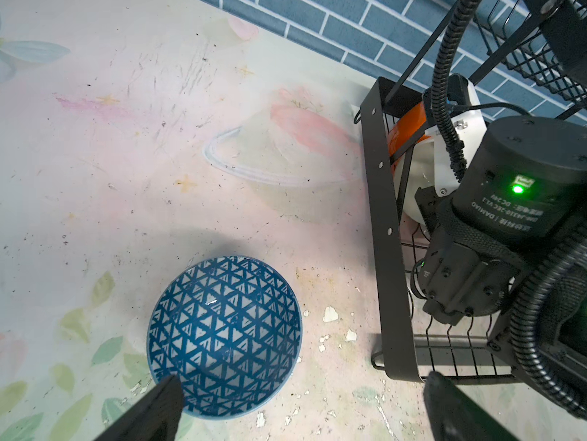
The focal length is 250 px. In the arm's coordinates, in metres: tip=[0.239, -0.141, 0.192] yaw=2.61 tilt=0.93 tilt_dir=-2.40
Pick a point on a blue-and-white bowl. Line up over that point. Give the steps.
Blue-and-white bowl: pixel (225, 335)
Where the gripper would land: (241, 360)
Offset right in the image ≈ -0.015 m
Offset up in the image ≈ 0.020 m
Image right, in the arm's axes = (cos(yaw), sin(yaw)) = (cos(2.61), sin(2.61)) = (-0.862, 0.507)
Image up, in the arm's axes = (-sin(yaw), cos(yaw)) = (-0.507, -0.862)
Move = offset right * image right + offset up * image up = -0.015 * (-0.862, 0.507) + 0.020 * (-0.507, -0.862) = (0.003, -0.025) m
Target = tip + move = (0.239, -0.141) + (0.003, -0.025) = (0.242, -0.166) m
Distance to move = sqrt(0.003^2 + (-0.025)^2) = 0.025 m
Already lined up (within 0.02 m)? 0.025 >= 0.02, so no
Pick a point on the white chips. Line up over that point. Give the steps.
White chips: pixel (330, 315)
Where the gripper would land: (241, 360)
Offset right in the image ≈ 0.107 m
Offset up in the image ≈ 0.045 m
Image right, in the arm's axes = (cos(yaw), sin(yaw)) = (cos(2.61), sin(2.61)) = (-0.862, 0.507)
Image up, in the arm's axes = (-sin(yaw), cos(yaw)) = (-0.507, -0.862)
Move = offset right * image right + offset up * image up = 0.107 * (-0.862, 0.507) + 0.045 * (-0.507, -0.862) = (-0.115, 0.015) m
Target = tip + move = (0.239, -0.141) + (-0.115, 0.015) = (0.124, -0.126) m
Distance to move = sqrt((-0.115)^2 + 0.015^2) = 0.116 m
Already lined up (within 0.02 m)? 0.116 >= 0.02, so no
